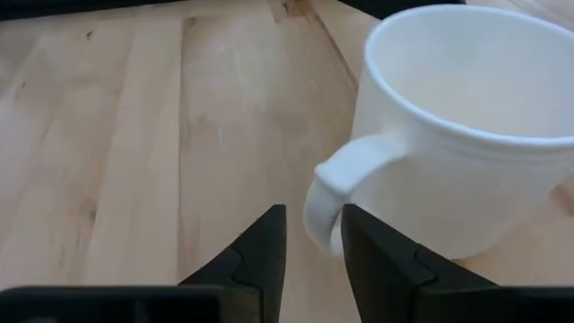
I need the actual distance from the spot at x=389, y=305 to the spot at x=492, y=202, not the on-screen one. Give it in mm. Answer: 74mm
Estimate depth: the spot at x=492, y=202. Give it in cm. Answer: 12cm
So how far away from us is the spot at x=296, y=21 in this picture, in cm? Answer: 33cm
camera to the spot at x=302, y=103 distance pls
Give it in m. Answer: 0.24m
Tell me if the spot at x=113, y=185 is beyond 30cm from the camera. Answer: no
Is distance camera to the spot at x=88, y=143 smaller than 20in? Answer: yes
